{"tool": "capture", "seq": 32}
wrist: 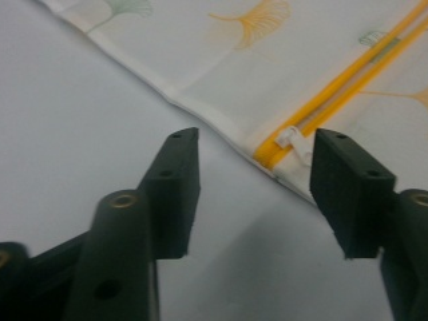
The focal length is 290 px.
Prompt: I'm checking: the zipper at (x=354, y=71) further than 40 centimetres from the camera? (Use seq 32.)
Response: no

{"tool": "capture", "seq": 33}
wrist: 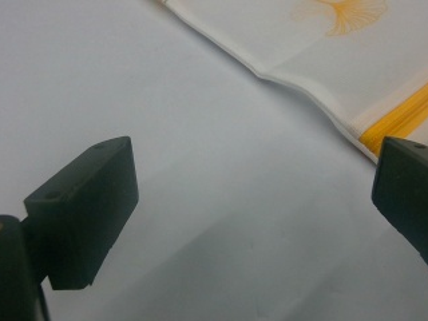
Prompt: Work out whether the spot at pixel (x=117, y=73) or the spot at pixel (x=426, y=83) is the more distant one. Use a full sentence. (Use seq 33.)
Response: Out of the spot at pixel (x=117, y=73) and the spot at pixel (x=426, y=83), the one further from the camera is the spot at pixel (x=117, y=73).

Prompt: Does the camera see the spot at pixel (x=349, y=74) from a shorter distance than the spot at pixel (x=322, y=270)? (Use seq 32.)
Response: no

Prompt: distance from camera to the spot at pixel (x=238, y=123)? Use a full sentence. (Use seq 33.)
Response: The depth of the spot at pixel (x=238, y=123) is 14.8 centimetres.

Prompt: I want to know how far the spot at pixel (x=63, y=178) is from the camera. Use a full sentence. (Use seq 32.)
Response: The estimated depth of the spot at pixel (x=63, y=178) from the camera is 15.5 centimetres.

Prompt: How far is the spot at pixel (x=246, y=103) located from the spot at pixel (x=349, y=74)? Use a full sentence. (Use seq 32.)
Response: From the spot at pixel (x=246, y=103) to the spot at pixel (x=349, y=74) it is 6.8 centimetres.

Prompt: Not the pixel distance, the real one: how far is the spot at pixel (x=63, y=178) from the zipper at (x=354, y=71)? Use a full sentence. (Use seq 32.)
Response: The estimated distance from the zipper at (x=354, y=71) to the spot at pixel (x=63, y=178) is 17.8 centimetres.

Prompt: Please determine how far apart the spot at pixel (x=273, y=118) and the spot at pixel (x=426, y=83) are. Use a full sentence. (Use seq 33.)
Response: The estimated distance from the spot at pixel (x=426, y=83) to the spot at pixel (x=273, y=118) is 8.7 centimetres.

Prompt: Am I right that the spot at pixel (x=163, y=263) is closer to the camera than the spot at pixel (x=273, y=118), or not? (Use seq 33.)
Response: yes

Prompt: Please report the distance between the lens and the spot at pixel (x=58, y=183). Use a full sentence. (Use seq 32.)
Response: Looking through the camera, the spot at pixel (x=58, y=183) is about 15.3 centimetres away.

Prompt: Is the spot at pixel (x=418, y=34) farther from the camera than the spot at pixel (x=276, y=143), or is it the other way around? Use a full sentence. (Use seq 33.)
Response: When the spot at pixel (x=418, y=34) and the spot at pixel (x=276, y=143) are compared by camera distance, the farther is the spot at pixel (x=418, y=34).

